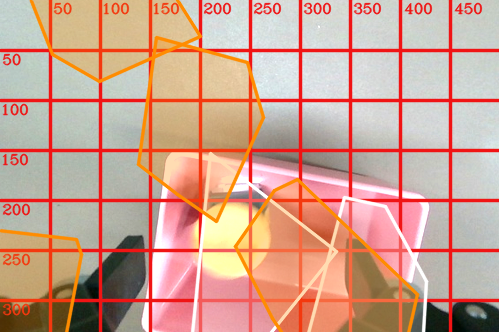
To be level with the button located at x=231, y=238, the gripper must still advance 1.6 centimetres.
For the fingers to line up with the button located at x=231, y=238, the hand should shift 1.0 centimetres to the left.
